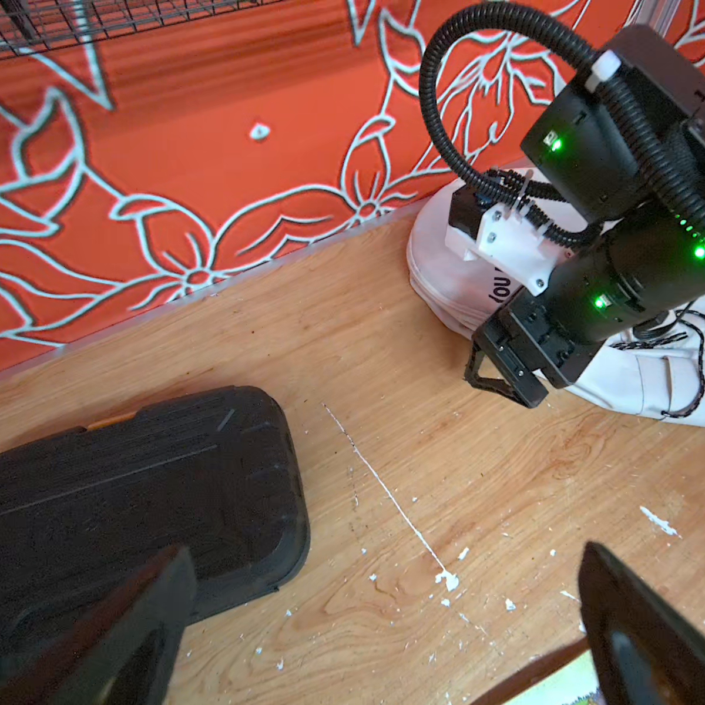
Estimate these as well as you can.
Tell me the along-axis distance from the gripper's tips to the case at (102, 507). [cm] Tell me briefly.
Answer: About 13.0 cm along the axis.
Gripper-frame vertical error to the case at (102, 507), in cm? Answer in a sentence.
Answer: Go 12.5 cm down.
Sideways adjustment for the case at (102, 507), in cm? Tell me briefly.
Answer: Around 18.5 cm to the left.
